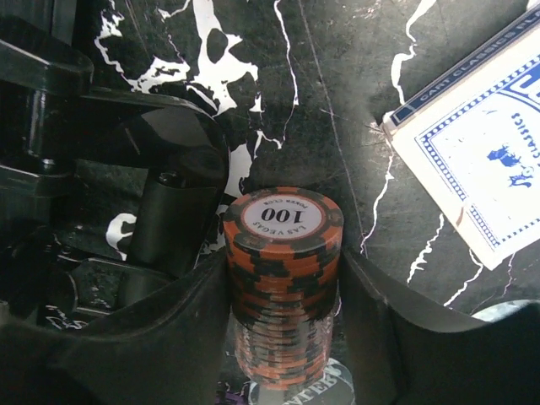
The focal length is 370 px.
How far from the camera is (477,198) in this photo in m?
0.118

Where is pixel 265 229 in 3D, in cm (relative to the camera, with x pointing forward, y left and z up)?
(11.7, 0.1, -0.9)

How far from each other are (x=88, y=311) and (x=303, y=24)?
124mm

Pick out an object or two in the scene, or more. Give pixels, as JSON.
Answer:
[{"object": "disc", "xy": [304, 393]}]

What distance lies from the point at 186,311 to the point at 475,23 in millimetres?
117

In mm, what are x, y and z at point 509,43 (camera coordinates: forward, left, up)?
(98, -67, 45)

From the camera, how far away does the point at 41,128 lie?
3.33 inches

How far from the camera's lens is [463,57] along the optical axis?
114mm

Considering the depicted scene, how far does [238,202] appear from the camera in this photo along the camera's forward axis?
0.130 metres

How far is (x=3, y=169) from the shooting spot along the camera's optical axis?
0.086 metres

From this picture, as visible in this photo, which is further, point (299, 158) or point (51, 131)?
point (299, 158)

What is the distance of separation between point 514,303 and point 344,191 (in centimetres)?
10.2

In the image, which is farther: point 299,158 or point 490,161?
point 299,158

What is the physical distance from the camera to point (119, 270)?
0.129 metres

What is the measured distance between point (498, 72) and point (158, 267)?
0.125m

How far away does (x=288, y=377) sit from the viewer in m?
0.136

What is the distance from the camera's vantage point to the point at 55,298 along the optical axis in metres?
0.121

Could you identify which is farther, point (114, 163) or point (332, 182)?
point (332, 182)
